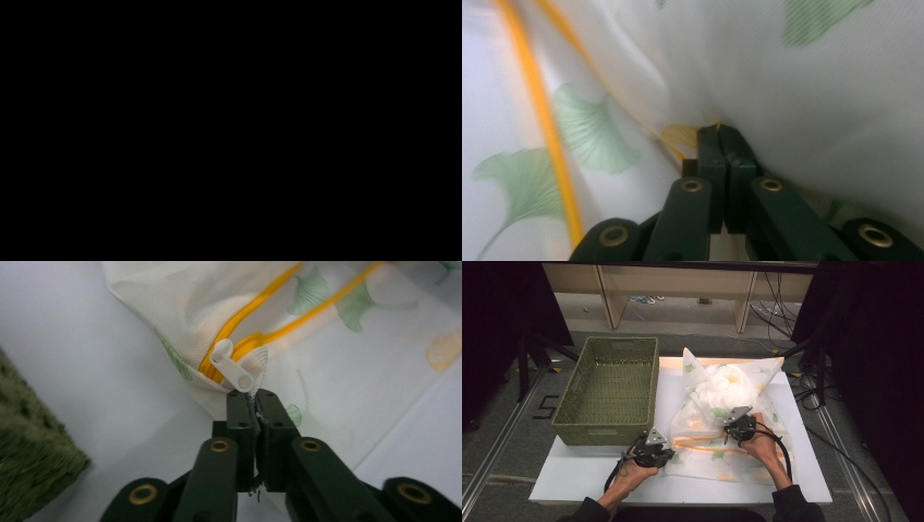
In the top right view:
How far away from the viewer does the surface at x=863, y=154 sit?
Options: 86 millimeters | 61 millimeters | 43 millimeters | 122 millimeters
61 millimeters
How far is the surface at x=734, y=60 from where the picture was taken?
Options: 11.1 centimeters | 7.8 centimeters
7.8 centimeters
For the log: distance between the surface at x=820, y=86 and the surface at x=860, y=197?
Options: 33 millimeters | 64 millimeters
33 millimeters
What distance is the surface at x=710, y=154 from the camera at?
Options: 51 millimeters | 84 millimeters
84 millimeters
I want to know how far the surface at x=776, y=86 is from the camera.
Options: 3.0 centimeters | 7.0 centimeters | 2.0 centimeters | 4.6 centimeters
7.0 centimeters
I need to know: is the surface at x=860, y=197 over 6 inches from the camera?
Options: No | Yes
No
